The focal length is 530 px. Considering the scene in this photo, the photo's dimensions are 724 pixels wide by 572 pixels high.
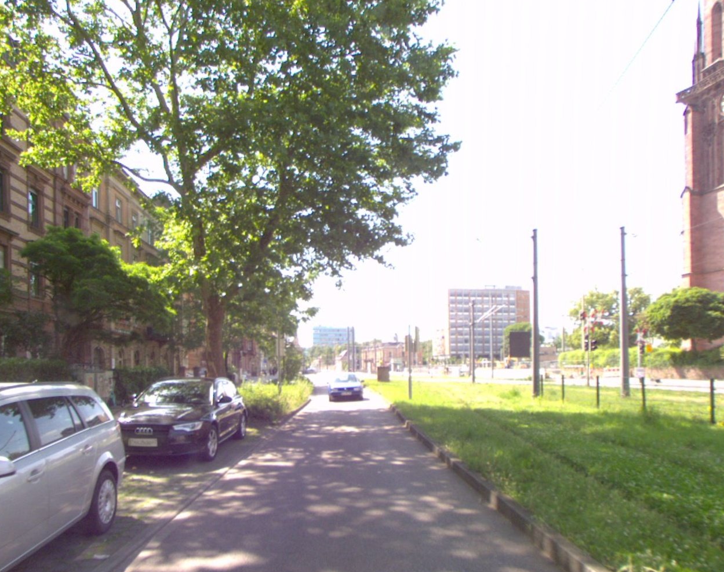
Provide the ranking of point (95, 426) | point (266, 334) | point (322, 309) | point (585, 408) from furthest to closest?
point (266, 334)
point (322, 309)
point (585, 408)
point (95, 426)

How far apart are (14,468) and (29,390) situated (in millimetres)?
13984

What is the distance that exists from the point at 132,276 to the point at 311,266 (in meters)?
7.09

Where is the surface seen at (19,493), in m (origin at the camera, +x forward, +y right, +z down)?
(3.43, -2.44, 1.46)

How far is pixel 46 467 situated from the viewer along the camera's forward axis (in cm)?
390

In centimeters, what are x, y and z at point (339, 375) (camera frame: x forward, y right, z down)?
(2683, -125, 467)

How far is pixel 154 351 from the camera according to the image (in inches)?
1758

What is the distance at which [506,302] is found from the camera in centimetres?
4691

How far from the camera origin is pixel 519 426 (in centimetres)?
1298

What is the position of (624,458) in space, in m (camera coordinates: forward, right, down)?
(8.54, 4.26, 2.84)

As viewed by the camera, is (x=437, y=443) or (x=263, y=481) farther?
(x=437, y=443)

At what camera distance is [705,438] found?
10841mm

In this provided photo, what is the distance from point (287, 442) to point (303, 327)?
38558 millimetres

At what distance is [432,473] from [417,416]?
7.80 metres

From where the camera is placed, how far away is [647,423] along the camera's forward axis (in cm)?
1242

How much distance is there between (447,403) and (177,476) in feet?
48.2

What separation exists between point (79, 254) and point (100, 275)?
164 centimetres

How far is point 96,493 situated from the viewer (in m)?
4.64

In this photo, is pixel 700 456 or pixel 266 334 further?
pixel 266 334

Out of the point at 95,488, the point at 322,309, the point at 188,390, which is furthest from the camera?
the point at 322,309

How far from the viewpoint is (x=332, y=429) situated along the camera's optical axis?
1452 cm

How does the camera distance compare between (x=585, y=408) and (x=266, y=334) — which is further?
(x=266, y=334)

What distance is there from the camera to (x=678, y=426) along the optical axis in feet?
41.9
